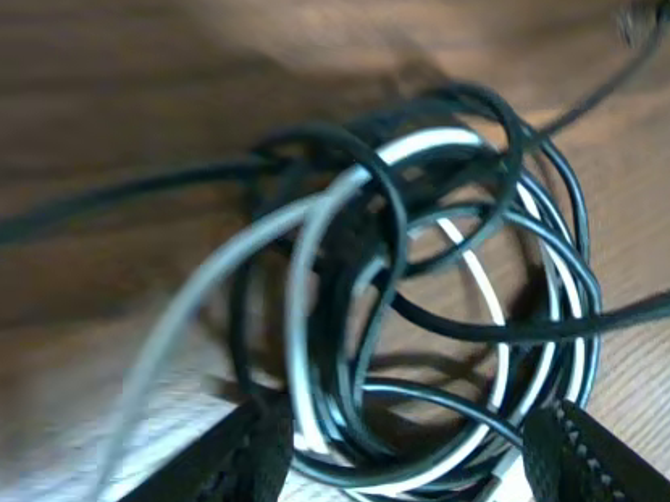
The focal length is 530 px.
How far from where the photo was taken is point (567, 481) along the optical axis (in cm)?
7.9

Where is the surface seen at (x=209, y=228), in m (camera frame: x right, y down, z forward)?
(-0.030, -0.006, 0.136)

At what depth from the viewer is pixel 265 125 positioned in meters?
0.142

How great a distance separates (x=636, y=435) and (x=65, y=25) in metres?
0.241

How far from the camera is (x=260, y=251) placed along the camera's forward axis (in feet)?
0.454

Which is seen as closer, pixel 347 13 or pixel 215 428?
pixel 215 428

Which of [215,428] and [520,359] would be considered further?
[520,359]

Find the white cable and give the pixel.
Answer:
[301, 310]

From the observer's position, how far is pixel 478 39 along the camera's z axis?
0.562ft

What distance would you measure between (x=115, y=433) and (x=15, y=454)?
0.060 feet

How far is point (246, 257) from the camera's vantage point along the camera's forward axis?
136 mm

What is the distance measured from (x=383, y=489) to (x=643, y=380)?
5.42 inches

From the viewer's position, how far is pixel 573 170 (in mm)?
191

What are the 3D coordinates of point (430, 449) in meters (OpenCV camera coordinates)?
(0.027, 0.056, 0.145)

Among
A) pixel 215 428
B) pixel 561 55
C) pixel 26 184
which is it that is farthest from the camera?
pixel 561 55

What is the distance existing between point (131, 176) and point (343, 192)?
0.050 meters

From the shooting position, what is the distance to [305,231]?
0.119 metres

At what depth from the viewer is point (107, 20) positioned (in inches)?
4.99
